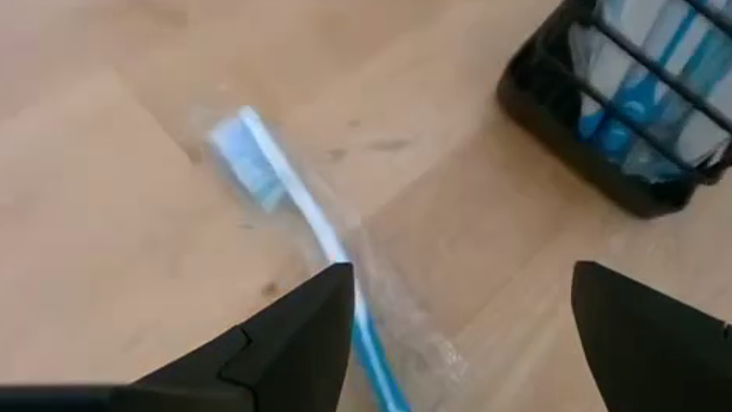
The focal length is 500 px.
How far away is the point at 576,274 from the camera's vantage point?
10.3 cm

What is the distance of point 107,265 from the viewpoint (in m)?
0.155

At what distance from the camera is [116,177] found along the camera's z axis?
163 mm

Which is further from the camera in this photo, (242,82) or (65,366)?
(242,82)

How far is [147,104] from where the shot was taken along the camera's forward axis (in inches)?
6.80

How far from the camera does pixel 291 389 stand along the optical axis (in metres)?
0.071

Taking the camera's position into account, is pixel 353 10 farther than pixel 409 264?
Yes

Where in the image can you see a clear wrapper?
[321,256]

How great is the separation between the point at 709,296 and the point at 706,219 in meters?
0.032

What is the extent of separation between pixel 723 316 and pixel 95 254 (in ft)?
0.713

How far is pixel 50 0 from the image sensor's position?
0.591 ft

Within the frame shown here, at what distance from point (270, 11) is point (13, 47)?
3.31 inches

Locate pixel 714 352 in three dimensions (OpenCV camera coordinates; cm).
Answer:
(4.6, 1.9, 6.2)

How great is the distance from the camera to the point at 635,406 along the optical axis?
3.09 inches

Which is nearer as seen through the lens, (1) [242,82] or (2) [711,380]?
(2) [711,380]

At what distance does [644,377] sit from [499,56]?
154 millimetres

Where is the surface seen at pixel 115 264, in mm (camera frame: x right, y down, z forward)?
(-74, 17, 155)

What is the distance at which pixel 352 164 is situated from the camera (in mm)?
176
